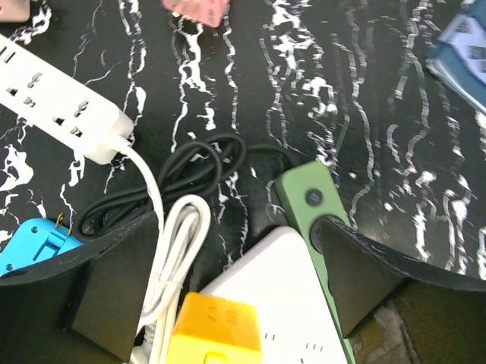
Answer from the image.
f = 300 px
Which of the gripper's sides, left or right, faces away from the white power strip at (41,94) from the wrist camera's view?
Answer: Right.
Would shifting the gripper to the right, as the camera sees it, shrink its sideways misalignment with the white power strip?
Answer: No.
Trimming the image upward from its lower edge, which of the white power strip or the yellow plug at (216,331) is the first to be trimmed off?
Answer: The yellow plug.
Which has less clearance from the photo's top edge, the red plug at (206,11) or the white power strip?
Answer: The red plug.
